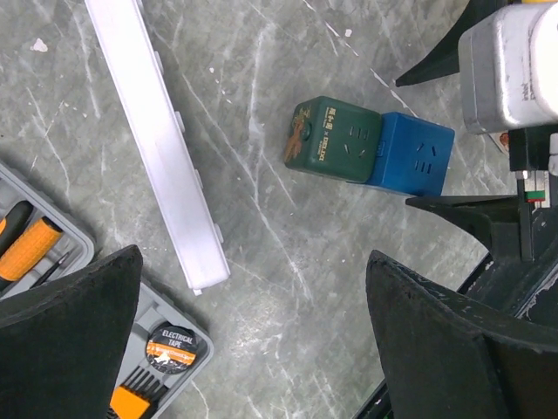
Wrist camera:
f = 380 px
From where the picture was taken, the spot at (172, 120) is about 244 millimetres away.
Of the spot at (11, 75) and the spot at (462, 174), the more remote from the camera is the spot at (462, 174).
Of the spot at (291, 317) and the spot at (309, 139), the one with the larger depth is the spot at (291, 317).
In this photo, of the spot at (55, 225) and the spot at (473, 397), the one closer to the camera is the spot at (473, 397).
